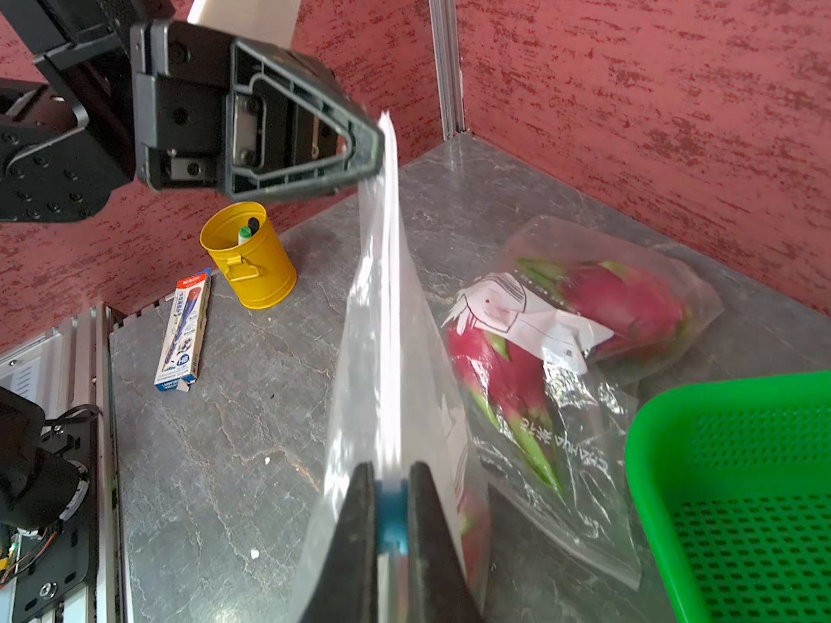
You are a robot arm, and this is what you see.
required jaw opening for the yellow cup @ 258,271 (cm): 8
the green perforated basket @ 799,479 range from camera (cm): 32
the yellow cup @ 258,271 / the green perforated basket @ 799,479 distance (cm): 58
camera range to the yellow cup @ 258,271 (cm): 53
